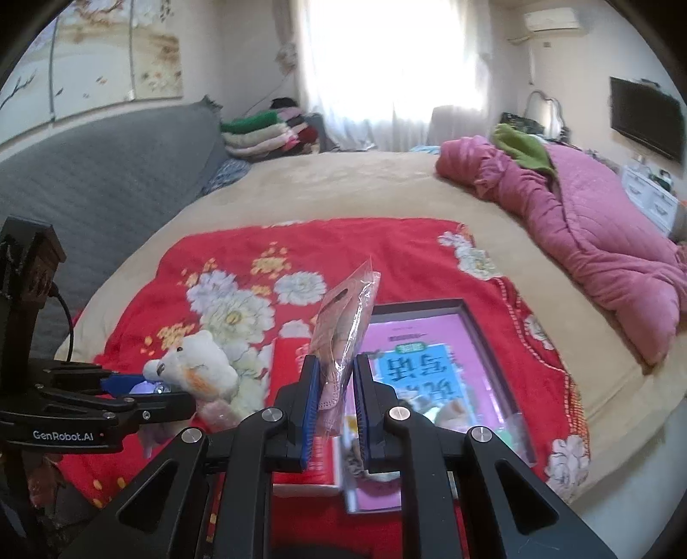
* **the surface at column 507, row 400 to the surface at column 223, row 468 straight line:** 358 mm.
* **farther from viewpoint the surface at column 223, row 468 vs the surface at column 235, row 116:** The surface at column 235, row 116.
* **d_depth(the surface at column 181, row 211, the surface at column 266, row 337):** 620 mm.
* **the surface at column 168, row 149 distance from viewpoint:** 991 mm.
